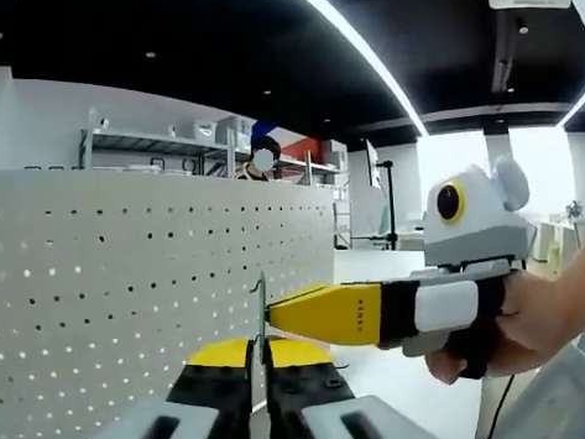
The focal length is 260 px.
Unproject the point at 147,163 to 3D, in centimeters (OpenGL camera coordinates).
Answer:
(-155.1, 60.9, -247.8)

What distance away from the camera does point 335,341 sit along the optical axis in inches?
4.05

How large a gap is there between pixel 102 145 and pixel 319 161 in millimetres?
3657

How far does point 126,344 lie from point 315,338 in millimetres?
215

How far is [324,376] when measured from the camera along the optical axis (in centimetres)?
7.1

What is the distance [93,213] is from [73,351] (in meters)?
0.138

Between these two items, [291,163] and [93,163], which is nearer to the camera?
[93,163]

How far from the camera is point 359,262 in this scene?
1.594 m

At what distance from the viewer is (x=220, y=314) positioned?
0.303 meters

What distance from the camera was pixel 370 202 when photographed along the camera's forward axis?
5057 millimetres

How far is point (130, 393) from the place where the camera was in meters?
0.197

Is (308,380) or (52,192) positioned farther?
(52,192)

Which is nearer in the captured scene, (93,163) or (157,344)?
(157,344)

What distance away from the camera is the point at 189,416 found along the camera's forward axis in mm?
48

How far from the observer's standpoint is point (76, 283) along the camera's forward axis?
0.554 feet

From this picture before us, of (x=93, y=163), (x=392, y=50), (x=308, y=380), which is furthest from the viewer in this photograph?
(x=392, y=50)

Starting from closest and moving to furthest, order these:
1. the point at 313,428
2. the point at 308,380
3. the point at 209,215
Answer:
the point at 313,428 → the point at 308,380 → the point at 209,215

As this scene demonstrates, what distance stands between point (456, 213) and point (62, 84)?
3120 mm

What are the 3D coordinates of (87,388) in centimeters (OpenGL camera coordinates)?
(-19.7, -17.5, -15.9)

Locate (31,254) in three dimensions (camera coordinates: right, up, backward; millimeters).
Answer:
(-216, -31, -135)

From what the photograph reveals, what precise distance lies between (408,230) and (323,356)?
3.961 meters

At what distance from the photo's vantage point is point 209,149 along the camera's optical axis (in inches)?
104.01

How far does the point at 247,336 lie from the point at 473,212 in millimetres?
317
